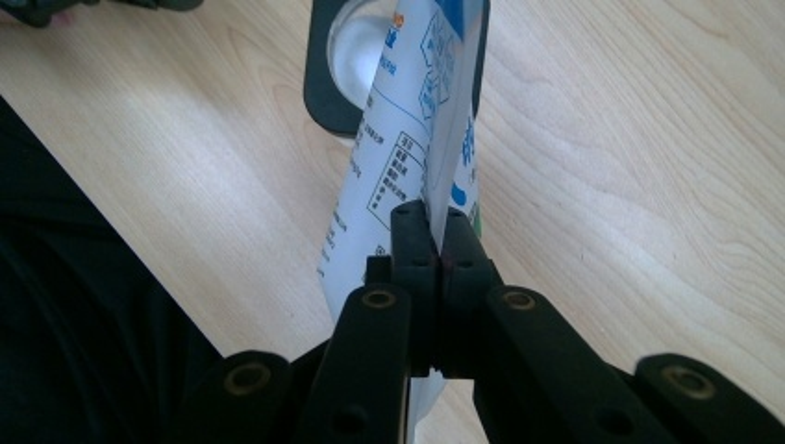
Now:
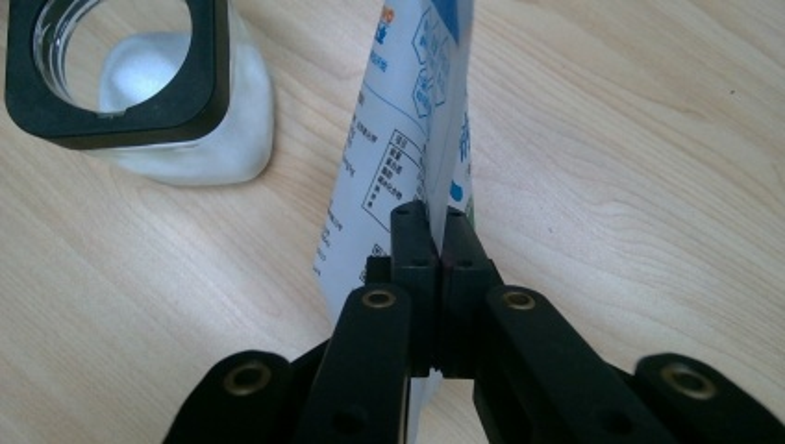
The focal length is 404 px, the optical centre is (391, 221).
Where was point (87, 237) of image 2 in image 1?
[279, 181]
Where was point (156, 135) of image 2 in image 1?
hidden
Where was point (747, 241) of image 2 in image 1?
out of view
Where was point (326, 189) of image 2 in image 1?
[488, 181]
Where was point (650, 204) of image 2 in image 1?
[768, 252]
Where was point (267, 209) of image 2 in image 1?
hidden
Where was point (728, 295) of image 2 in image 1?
out of view
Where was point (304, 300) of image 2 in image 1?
hidden
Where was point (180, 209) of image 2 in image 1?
hidden
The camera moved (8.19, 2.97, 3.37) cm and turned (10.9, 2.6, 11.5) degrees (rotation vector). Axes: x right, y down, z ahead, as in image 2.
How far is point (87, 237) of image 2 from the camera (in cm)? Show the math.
Match in image 1: (279, 181)
Lens distortion: small
With the camera's turn undone = (279, 181) rotated by (-10.9, -2.6, -11.5) degrees = (260, 283)
Disparity in x = 260 - 87 = 173 px
Pixels from centre = 260 - 391 = -131 px
Depth = (focal length * move right - pixels from centre * move ahead) / disparity = (404 * 8.19 - (-131) * 3.37) / 173 = (3308.76 - (-441.47)) / 173 = 3750.23 / 173 = 21.7 cm
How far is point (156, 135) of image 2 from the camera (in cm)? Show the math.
Match in image 1: hidden, so can't triangulate
Estimated depth ≈ 14.2 cm
